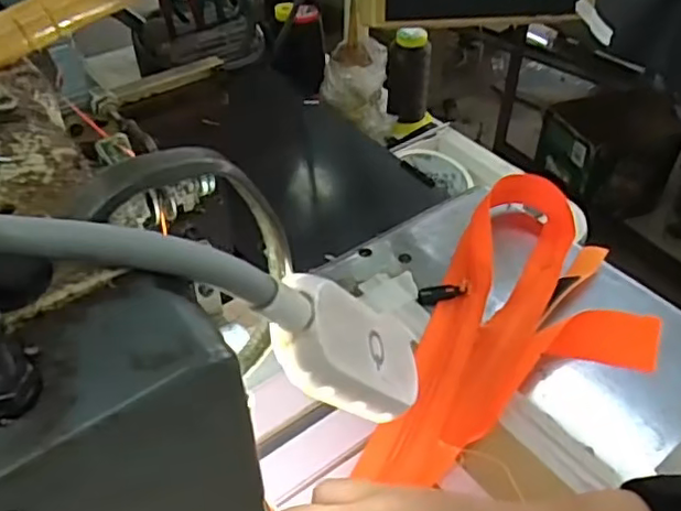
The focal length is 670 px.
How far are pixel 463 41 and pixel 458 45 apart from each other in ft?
0.082

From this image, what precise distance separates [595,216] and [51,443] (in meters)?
1.468

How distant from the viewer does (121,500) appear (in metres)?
0.133

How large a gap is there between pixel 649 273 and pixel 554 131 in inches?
15.89

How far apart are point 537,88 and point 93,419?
6.881 feet

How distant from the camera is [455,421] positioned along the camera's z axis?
37.1 cm

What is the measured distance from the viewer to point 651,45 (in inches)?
44.95

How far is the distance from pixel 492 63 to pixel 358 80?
146.6 cm

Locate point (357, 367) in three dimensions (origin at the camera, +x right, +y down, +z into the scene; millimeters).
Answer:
(5, 32, 193)

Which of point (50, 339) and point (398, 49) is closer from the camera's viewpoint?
point (50, 339)

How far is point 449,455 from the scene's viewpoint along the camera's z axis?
357mm

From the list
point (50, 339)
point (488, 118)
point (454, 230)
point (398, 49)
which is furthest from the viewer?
point (488, 118)

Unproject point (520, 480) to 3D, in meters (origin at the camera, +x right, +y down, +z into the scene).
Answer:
(0.095, 0.119, 0.352)

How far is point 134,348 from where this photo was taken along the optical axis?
0.127 m

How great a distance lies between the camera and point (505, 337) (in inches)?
16.19

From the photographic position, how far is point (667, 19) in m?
1.090

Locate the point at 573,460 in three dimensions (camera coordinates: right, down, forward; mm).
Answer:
(127, 112, 365)

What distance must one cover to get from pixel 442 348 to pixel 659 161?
1.241m

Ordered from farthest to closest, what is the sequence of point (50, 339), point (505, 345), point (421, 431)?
point (505, 345) > point (421, 431) > point (50, 339)

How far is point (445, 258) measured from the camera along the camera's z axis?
481 millimetres

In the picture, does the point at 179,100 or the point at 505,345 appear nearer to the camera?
the point at 505,345

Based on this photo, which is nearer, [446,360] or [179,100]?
[446,360]

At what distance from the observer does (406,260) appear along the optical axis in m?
0.480
